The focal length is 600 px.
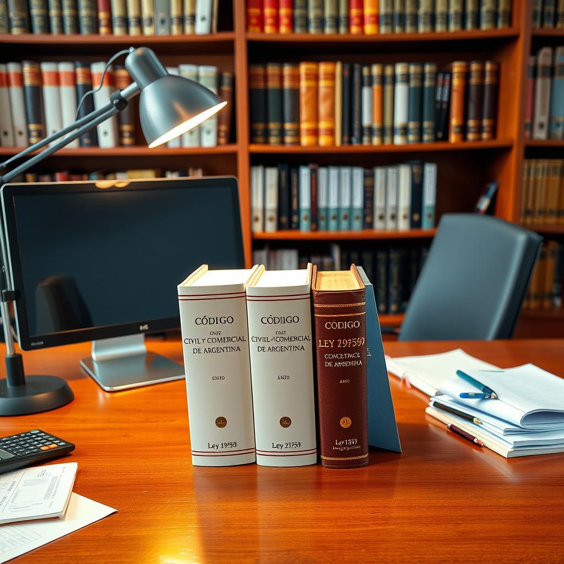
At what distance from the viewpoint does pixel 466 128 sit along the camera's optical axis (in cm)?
251

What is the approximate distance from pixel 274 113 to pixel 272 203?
365 mm

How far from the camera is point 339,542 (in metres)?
0.71

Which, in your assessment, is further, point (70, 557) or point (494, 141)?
point (494, 141)

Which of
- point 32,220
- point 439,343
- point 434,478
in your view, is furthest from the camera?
point 439,343

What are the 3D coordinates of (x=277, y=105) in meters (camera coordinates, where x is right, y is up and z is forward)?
(-0.02, 0.72, 2.43)

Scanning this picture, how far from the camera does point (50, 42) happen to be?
2.34m

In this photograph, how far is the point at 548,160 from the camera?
2564mm

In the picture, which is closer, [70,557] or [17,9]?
[70,557]

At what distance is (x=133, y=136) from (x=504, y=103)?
60.7 inches

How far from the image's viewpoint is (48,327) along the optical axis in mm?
1229

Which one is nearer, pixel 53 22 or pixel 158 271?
pixel 158 271

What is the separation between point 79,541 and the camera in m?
0.72

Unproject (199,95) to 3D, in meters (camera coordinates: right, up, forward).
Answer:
(-0.14, 0.32, 1.03)

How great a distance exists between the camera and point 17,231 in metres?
1.19

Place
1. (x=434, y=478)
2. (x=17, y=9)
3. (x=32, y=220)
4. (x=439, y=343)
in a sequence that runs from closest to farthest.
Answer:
1. (x=434, y=478)
2. (x=32, y=220)
3. (x=439, y=343)
4. (x=17, y=9)

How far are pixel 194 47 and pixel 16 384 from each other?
5.84 ft

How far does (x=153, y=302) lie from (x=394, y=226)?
145cm

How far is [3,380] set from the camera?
1212 mm

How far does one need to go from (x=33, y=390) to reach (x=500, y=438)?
0.85 metres

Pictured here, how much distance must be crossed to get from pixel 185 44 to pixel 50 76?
0.55 m

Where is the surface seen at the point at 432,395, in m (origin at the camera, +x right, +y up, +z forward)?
(0.29, -0.22, 1.14)

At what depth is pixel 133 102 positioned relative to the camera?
8.29ft
